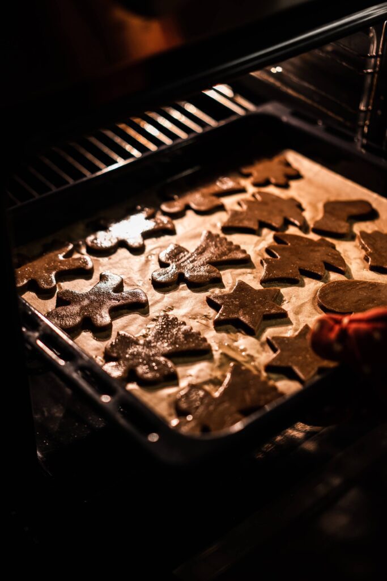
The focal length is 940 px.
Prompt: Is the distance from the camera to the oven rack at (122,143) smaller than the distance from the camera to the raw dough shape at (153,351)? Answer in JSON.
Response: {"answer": false}

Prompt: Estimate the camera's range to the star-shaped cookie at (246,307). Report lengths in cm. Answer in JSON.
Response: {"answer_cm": 81.6}

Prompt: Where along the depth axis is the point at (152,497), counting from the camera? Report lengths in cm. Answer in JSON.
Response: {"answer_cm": 79.6}

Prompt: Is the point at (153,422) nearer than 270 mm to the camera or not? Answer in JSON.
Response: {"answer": false}

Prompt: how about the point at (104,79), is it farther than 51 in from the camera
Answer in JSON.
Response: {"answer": false}

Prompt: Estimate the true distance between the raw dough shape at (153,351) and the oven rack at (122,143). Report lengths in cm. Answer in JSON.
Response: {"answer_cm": 34.0}

